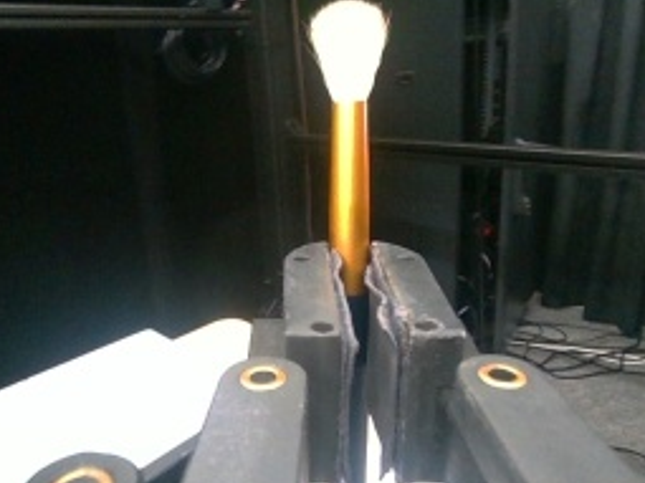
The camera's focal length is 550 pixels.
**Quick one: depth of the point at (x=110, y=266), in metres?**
1.29 metres, roughly.

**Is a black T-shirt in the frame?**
no

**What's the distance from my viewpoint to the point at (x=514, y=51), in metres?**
The camera is 1.40 metres from the point at (x=514, y=51).

